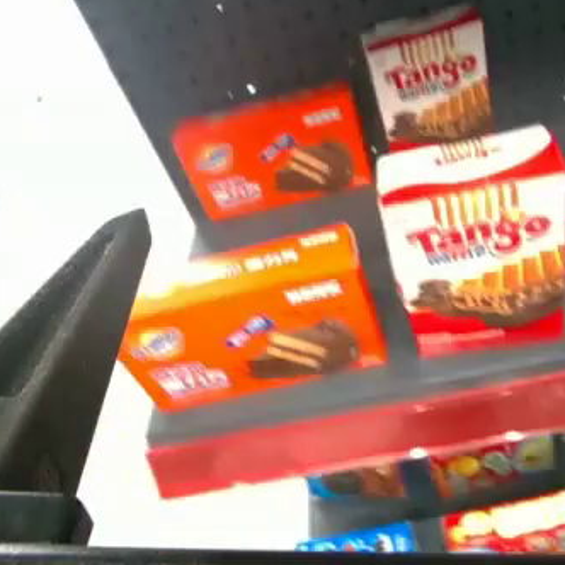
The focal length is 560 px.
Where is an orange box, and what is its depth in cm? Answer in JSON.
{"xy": [271, 155], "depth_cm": 50.9}
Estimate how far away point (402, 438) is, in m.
0.359
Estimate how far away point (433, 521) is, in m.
0.631
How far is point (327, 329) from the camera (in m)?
0.345
